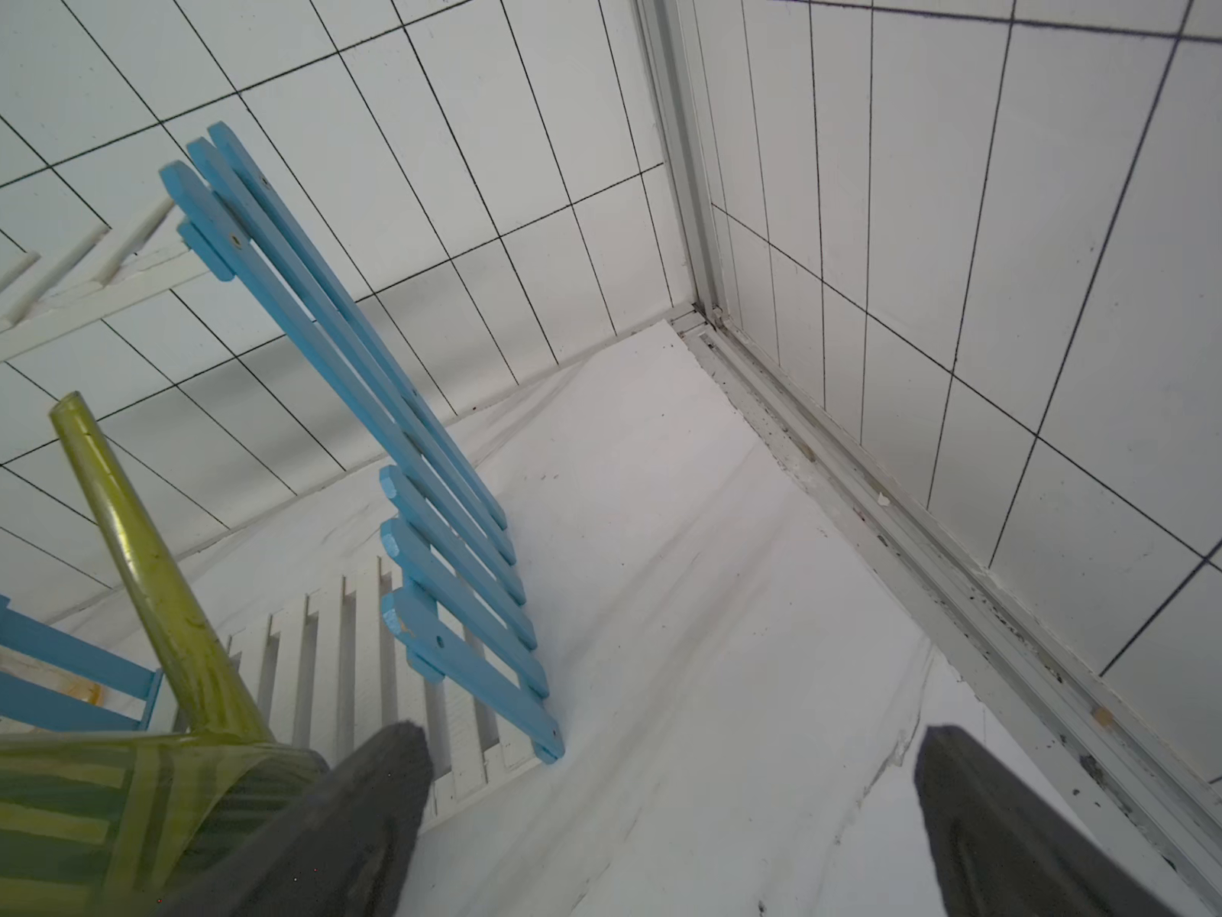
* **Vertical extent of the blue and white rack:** 0.289 m
